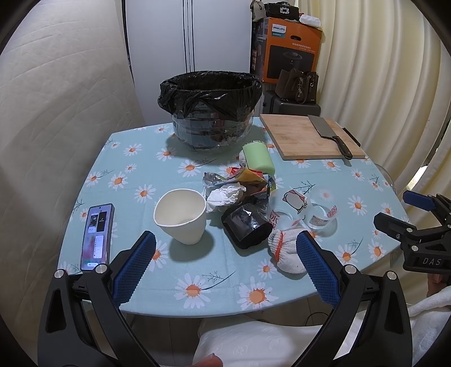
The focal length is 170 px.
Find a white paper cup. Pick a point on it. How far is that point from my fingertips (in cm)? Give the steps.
Where the fingertips would meet: at (224, 229), depth ≈ 13.1 cm
White paper cup: at (181, 216), depth ≈ 28.7 cm
Ahead = object depth - fingertip depth = 28.7 - 13.1 = 15.6 cm
Right of the fingertips ≈ -7.5 cm
Down from the fingertips ≈ 2.0 cm
Total distance = √(ahead² + right² + down²) = √(15.6² + (-7.5)² + 2.0²) = 17.4 cm
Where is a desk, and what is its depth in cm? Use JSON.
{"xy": [174, 158], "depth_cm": 46.0}
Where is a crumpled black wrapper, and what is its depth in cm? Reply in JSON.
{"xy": [246, 224], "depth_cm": 27.3}
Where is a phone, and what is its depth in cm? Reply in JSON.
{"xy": [97, 235], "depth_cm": 28.4}
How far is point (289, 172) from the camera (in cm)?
42.6
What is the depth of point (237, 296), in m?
0.24
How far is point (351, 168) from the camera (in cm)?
44.8
